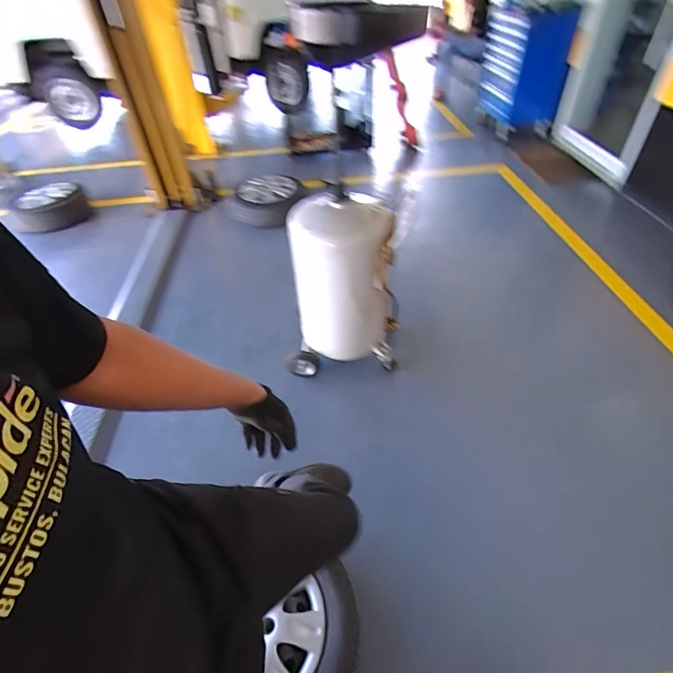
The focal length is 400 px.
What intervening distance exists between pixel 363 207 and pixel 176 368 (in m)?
1.10

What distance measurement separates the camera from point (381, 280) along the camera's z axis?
1.51 m

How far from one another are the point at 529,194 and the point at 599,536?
5.909ft

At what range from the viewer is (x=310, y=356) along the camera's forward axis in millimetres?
1706

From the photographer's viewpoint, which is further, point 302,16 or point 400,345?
point 400,345

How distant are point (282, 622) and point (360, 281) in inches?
42.27

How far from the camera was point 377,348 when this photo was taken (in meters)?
1.70

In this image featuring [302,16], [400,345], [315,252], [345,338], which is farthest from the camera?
[400,345]

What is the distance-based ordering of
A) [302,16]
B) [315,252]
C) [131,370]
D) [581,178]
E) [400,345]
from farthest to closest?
[581,178]
[400,345]
[315,252]
[302,16]
[131,370]

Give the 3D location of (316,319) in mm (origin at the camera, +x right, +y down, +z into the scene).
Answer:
(-92, -75, 1813)

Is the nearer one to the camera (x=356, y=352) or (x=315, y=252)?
(x=315, y=252)

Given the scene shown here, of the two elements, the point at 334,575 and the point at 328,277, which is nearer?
the point at 334,575

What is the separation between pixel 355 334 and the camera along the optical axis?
1785mm

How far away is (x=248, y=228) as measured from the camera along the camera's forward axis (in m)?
2.58

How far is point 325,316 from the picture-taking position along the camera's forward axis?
5.819ft

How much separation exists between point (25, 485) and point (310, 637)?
3.470 ft

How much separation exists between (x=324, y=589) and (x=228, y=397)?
799 mm

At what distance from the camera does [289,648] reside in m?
0.98

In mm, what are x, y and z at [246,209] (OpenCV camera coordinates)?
(-586, -823, 2601)

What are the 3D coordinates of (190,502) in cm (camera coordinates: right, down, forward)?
(-18.2, 20.7, 50.0)

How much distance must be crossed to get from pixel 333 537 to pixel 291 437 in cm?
19.5

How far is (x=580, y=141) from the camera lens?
2.33 m

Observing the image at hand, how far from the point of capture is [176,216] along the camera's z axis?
8.728 feet
